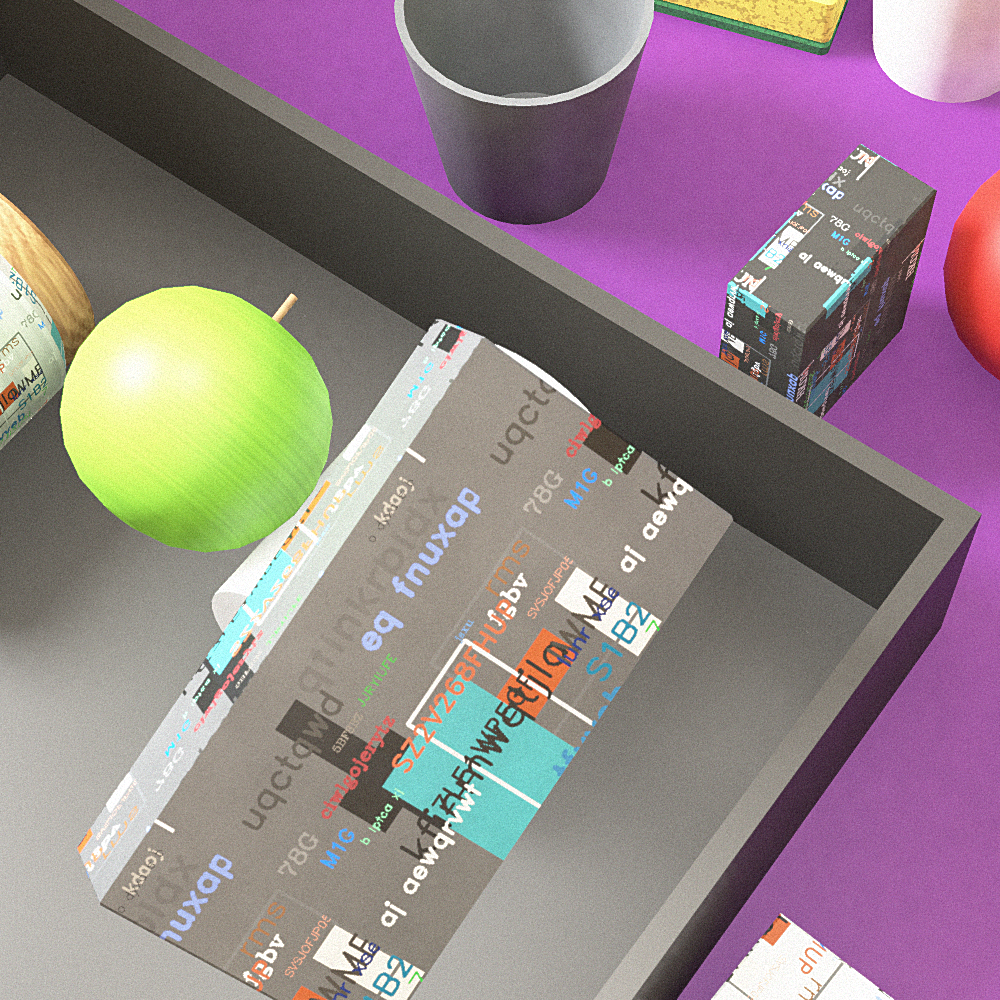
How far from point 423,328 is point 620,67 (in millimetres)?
112

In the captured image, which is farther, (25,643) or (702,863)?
(25,643)

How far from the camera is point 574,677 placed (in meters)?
0.560

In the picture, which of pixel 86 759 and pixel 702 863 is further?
pixel 86 759

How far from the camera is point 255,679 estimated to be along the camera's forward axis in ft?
1.746

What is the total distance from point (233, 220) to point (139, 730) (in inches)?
7.65

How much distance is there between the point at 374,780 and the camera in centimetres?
54.8

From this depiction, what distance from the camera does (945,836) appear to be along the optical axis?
65.3 centimetres

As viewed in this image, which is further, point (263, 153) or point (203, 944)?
point (263, 153)

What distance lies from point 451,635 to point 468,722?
0.024m

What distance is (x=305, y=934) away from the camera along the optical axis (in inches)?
21.65

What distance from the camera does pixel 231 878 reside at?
54.0 cm

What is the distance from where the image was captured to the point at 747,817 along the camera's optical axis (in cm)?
57.8

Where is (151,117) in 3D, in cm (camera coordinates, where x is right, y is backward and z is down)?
(-12.0, -75.2, -13.2)

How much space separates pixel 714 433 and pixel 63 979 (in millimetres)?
253

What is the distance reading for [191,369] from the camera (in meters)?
0.594

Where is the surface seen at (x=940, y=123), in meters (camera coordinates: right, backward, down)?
(0.158, -0.784, -0.135)
